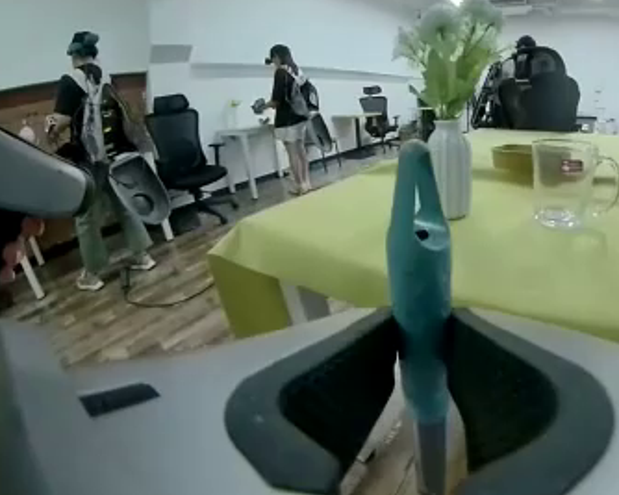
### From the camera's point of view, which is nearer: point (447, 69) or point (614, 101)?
Point (447, 69)

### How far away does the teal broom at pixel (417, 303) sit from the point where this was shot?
0.093 metres

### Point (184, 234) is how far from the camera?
2.541 metres

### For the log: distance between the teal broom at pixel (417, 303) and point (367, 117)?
4.745 metres

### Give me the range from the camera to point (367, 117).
4.245 metres

